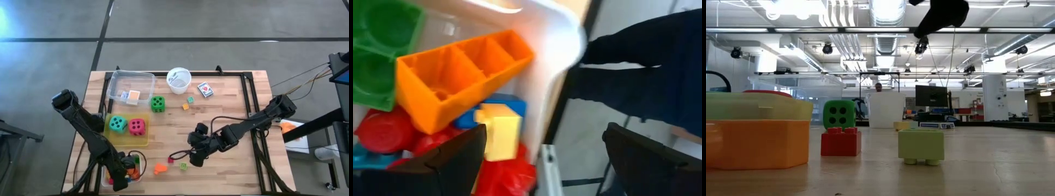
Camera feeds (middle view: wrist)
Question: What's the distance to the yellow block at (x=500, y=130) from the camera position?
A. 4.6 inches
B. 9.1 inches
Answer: A.

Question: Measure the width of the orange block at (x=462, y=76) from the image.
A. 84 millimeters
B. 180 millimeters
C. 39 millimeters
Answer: C.

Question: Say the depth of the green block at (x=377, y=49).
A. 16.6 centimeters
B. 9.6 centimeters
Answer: B.

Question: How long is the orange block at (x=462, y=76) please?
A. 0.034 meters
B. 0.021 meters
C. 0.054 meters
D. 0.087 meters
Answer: D.

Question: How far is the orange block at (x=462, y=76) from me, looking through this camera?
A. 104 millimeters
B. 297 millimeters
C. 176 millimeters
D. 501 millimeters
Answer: A.

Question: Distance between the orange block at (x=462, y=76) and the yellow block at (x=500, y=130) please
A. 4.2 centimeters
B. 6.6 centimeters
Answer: A.

